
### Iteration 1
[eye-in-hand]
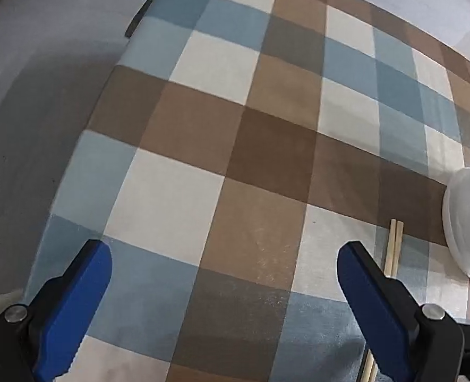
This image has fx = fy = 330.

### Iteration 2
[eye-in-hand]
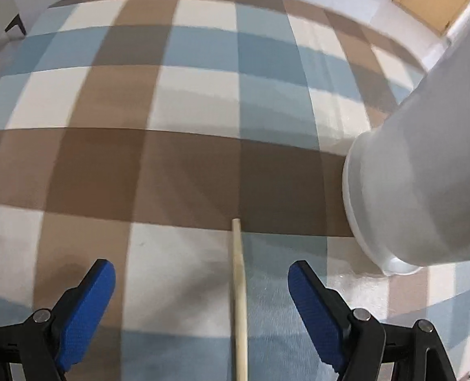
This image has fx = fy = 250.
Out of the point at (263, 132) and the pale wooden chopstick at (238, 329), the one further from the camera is the point at (263, 132).

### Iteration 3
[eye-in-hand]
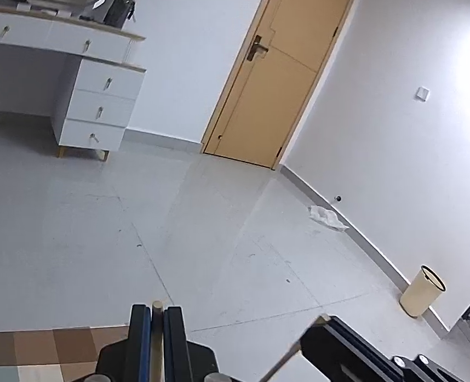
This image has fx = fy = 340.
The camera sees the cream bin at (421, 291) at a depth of 1.922 metres.
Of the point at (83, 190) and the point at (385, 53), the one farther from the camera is the point at (385, 53).
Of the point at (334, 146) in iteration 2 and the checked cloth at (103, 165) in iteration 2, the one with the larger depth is the point at (334, 146) in iteration 2.
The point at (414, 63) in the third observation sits 2.310 metres from the camera.

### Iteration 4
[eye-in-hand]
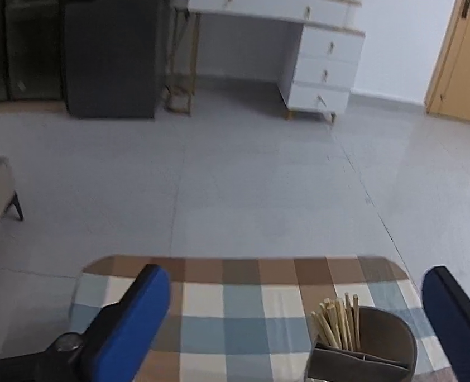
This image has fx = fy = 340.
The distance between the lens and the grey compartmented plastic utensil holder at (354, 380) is 0.319 metres.
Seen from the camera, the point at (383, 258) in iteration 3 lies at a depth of 2.428 metres.

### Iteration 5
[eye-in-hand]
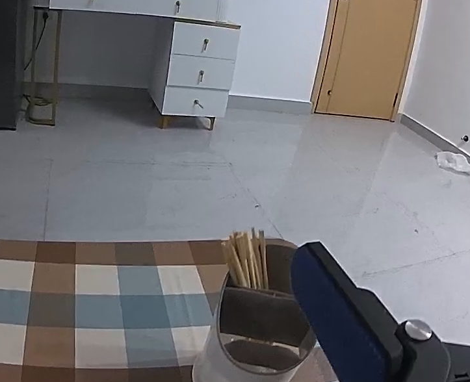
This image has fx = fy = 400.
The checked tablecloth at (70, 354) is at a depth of 0.430 metres.
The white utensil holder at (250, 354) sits 0.385 metres from the camera.

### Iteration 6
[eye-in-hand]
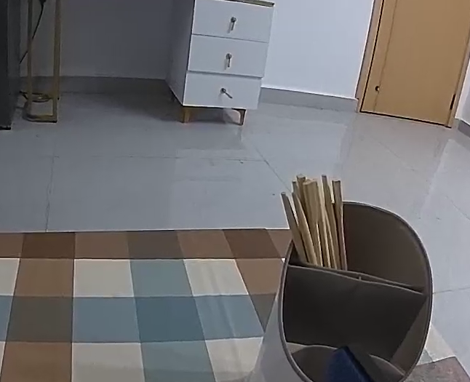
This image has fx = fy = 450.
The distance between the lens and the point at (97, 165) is 1.443 metres.
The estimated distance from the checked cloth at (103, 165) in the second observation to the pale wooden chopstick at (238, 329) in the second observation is 0.131 metres.
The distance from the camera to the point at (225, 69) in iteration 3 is 2.382 metres.
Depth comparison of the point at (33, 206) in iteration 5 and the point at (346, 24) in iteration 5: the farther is the point at (346, 24) in iteration 5.
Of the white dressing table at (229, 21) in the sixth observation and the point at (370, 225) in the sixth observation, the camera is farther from the white dressing table at (229, 21) in the sixth observation.
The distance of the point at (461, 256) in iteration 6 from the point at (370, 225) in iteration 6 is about 1.275 metres.
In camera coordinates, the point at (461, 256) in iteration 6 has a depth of 1.383 metres.
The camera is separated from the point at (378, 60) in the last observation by 2.577 metres.
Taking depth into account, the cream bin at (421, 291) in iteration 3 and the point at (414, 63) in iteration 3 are 1.683 metres apart.
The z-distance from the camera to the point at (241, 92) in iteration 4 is 2.127 metres.
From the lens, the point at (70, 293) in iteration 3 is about 0.915 metres away.
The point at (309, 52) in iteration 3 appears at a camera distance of 2.727 metres.
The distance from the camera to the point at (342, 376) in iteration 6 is 0.100 metres.
